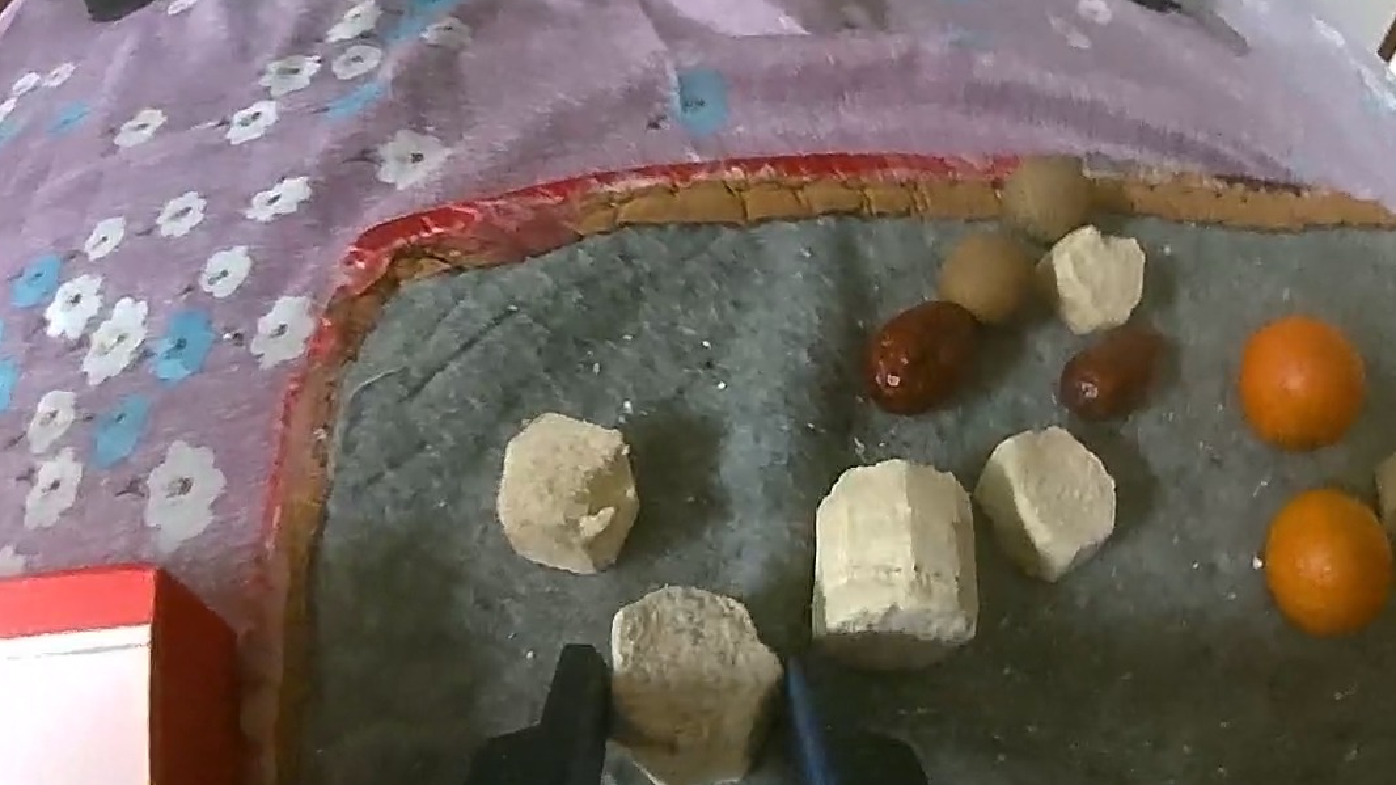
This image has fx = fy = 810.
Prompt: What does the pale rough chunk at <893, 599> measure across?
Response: Roughly 1.0 inches.

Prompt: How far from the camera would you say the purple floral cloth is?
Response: Roughly 6.8 inches.

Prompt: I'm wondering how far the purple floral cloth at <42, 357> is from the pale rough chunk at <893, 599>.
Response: Roughly 9.0 inches.

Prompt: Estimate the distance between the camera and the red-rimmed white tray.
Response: Roughly 4.7 inches.

